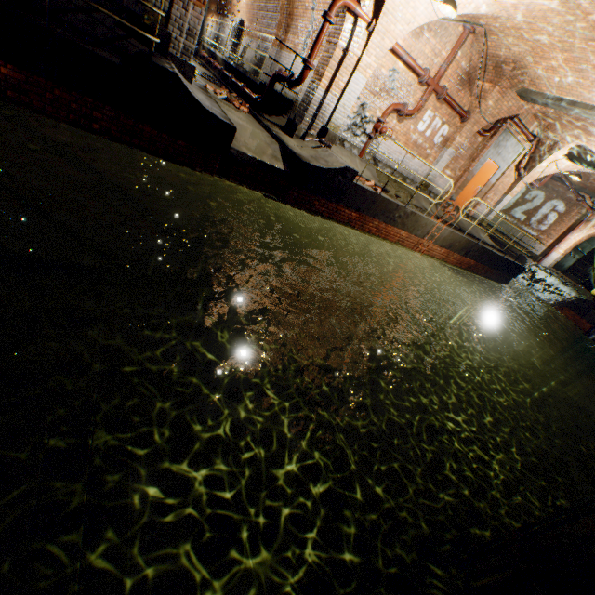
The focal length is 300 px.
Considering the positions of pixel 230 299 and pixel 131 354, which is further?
pixel 230 299

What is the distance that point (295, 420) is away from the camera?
305 inches

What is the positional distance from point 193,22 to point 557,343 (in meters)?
22.5

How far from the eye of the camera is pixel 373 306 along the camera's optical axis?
41.3 feet

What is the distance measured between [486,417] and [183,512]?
1262 cm

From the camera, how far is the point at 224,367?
25.4 ft

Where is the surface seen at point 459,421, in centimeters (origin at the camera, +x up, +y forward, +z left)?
(-484, 1159, -632)

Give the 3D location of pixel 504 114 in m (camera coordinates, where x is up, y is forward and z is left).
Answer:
(6.36, 10.36, -7.20)

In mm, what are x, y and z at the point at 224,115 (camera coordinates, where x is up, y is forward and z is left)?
(3962, 6484, 1591)

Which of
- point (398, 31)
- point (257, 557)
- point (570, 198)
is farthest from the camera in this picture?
point (570, 198)

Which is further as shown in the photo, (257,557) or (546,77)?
(546,77)

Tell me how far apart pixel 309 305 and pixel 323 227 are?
3.05 m

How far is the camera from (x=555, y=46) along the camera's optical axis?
717cm

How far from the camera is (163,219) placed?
6.91m

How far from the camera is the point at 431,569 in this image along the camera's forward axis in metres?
6.31

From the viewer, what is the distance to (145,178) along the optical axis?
6.20 metres

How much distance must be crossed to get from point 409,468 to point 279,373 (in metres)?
4.62

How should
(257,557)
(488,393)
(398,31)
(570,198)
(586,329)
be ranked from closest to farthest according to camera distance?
1. (257,557)
2. (398,31)
3. (488,393)
4. (586,329)
5. (570,198)

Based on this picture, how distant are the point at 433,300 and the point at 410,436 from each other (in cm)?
693

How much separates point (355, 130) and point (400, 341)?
337 inches

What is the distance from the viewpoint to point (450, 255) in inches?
478

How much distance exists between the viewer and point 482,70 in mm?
9430

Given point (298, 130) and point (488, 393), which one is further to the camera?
point (488, 393)
